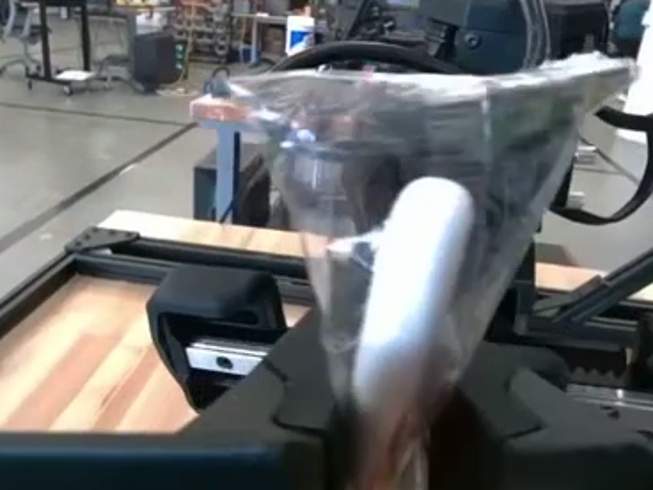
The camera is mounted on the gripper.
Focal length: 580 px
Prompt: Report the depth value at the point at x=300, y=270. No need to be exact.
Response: 0.6 m

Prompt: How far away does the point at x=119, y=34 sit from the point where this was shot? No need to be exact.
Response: 5.3 m

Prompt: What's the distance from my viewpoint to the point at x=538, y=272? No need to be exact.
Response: 0.7 m

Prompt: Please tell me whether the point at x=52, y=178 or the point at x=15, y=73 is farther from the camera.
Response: the point at x=15, y=73

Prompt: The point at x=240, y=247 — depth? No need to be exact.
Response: 0.7 m

